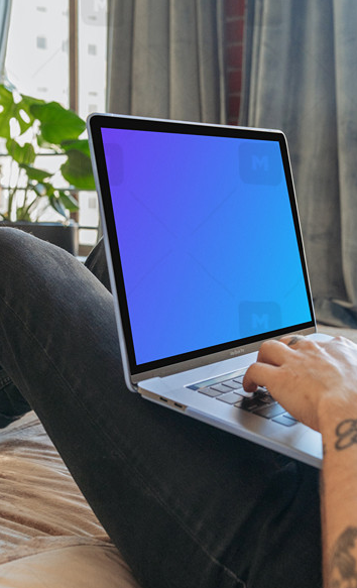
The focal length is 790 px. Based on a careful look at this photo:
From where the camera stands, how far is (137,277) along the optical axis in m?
0.82

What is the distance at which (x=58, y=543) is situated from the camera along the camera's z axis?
811 mm

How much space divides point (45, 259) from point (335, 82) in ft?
5.33

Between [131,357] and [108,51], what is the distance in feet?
7.48

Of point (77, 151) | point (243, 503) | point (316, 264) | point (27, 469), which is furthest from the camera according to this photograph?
point (77, 151)

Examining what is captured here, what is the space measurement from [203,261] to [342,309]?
142 centimetres

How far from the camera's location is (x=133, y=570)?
2.42ft

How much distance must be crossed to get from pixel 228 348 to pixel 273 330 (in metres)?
0.11

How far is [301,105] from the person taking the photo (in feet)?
7.69

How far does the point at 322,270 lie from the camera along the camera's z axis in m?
2.33

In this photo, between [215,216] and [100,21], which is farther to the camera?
[100,21]

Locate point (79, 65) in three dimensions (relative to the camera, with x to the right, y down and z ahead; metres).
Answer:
(-0.43, -1.00, 3.49)

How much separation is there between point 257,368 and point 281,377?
0.03m

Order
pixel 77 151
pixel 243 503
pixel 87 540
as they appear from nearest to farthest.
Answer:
pixel 243 503, pixel 87 540, pixel 77 151

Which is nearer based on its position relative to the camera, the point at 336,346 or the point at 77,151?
the point at 336,346

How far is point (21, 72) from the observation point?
3.79 m

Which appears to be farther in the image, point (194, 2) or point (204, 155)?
point (194, 2)

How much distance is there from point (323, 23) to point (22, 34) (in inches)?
75.9

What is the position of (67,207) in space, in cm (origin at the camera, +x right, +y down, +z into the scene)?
(-42, -33, 300)

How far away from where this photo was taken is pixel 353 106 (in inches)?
87.4

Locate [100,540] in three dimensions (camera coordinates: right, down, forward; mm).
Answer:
(-84, 264, 840)

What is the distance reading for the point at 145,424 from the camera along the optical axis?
75 cm

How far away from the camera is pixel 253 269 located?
3.29 ft
